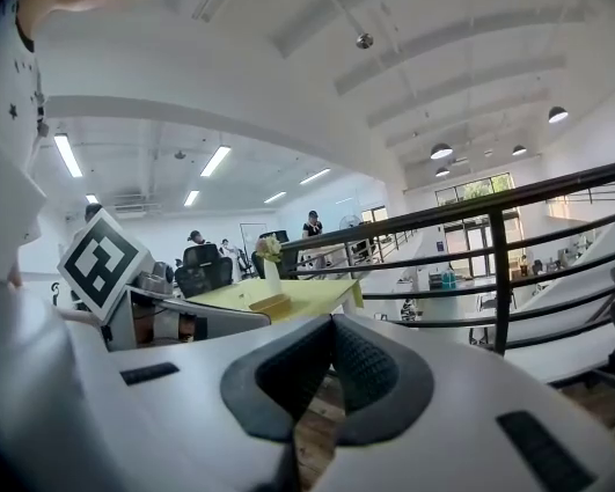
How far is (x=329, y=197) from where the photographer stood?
239.52 inches

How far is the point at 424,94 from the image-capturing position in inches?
99.65

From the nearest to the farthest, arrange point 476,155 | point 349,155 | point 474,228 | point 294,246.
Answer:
point 294,246 → point 349,155 → point 476,155 → point 474,228

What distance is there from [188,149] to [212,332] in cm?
474.2

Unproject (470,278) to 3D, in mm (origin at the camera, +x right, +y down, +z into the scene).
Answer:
(5834, 1327, 4728)

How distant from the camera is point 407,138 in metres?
4.03

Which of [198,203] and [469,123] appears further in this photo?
[198,203]

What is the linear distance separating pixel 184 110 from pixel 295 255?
66.04 inches

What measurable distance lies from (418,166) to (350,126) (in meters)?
3.91

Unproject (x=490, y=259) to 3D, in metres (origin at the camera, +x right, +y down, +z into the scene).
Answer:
(6.066, 0.626, 4.031)

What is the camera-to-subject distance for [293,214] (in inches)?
261.81

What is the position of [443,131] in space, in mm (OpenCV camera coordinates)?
(3856, -3290, 3503)

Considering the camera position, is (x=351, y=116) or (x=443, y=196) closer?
(x=351, y=116)

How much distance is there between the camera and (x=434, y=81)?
2.12 metres

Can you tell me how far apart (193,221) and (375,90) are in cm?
643.0

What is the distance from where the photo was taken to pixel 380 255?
349.1 cm

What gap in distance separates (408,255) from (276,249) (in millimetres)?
4248

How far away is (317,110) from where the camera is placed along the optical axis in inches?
89.77

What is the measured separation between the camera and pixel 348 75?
2334 millimetres

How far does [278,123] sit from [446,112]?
14.522 ft

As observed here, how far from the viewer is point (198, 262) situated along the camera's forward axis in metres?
1.39

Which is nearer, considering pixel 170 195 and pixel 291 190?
pixel 170 195

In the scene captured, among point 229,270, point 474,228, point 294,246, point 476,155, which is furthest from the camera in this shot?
point 474,228
